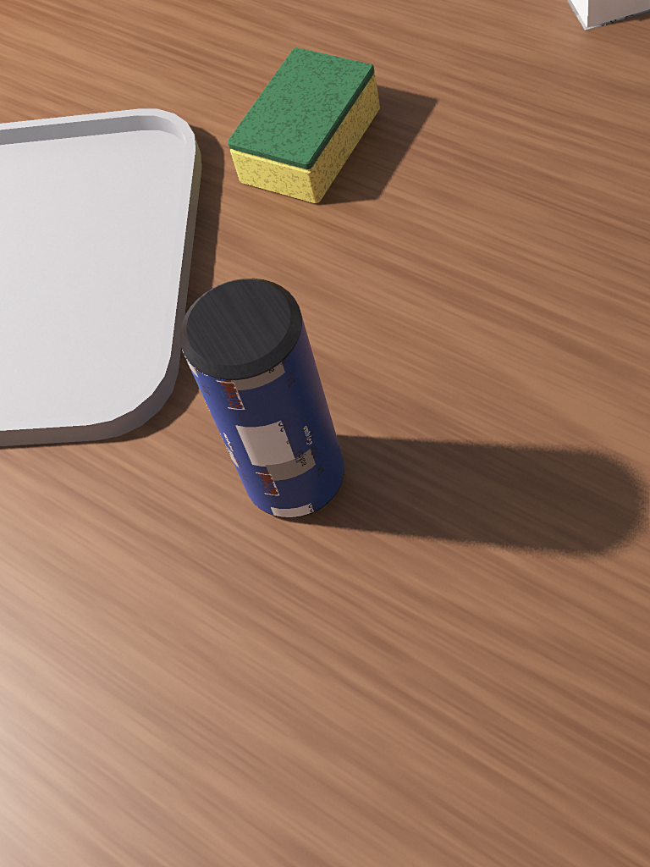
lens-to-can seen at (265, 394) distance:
476 millimetres.
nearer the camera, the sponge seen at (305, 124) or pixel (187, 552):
Pixel (187, 552).
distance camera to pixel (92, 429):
609 millimetres.
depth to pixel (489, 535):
551 millimetres.
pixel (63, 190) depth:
722 millimetres.
